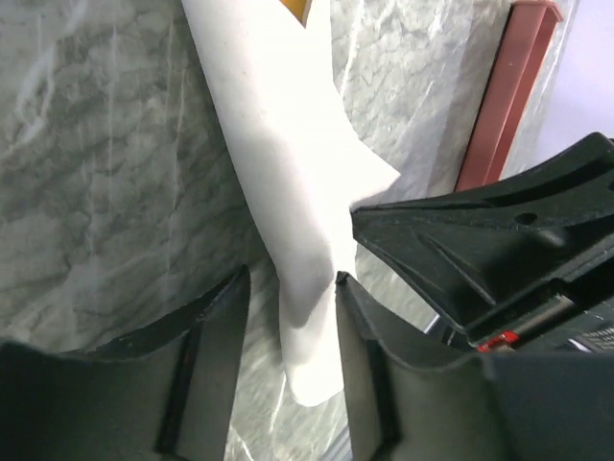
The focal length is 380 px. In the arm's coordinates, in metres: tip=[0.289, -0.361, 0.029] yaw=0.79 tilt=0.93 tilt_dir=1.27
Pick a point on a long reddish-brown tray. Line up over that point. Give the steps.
Long reddish-brown tray: pixel (533, 19)
Going straight down, the gripper lands at: (290, 277)
Error right in the picture ≈ 0.235 m
Error up in the picture ≈ 0.094 m
Picture right, in the arm's axes = (cos(yaw), sin(yaw)) = (cos(0.79), sin(0.79)) = (0.704, 0.710)
Picture up, in the arm's axes = (-sin(yaw), cos(yaw)) = (-0.710, 0.704)
Move = error right × picture right + error up × picture up = 0.235 × (0.704, 0.710) + 0.094 × (-0.710, 0.704) = (0.099, 0.233) m
Target = tip + move = (0.289, -0.361) + (0.099, 0.233) = (0.388, -0.128) m
Length of the move = √(0.099² + 0.233²) = 0.253 m
Lined up already (within 0.02 m)? 0.253 ≥ 0.02, so no
